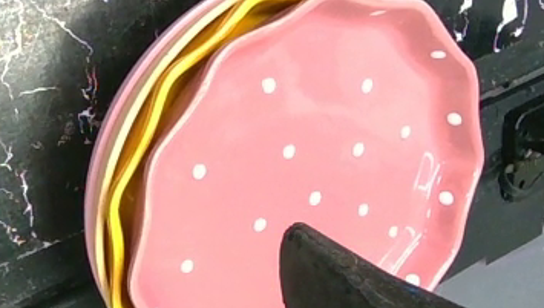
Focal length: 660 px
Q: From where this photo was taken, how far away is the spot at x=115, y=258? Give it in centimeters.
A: 25.0 cm.
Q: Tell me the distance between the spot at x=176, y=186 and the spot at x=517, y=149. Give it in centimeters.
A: 30.4 cm.
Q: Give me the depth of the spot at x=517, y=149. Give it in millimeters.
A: 495 mm.
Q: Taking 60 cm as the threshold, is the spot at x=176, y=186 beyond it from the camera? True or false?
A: False.
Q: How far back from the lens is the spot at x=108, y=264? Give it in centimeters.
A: 26.0 cm.
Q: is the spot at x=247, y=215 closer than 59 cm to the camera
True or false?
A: True.
